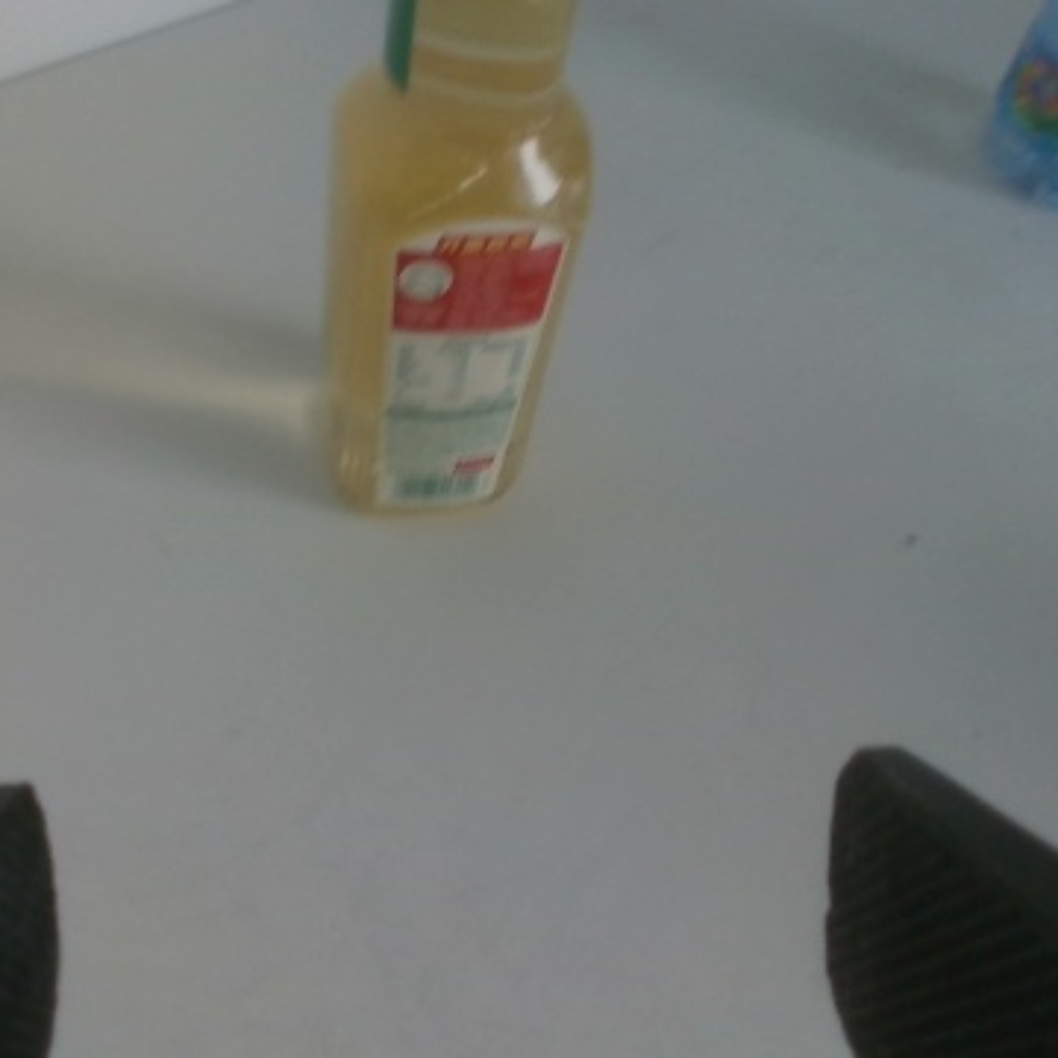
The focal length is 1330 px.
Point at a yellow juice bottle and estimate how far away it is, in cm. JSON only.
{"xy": [459, 130], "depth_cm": 30.6}
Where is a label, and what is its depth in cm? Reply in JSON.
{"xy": [474, 277], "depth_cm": 33.5}
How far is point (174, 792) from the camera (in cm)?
35.2
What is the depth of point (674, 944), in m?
0.34
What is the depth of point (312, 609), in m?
0.39
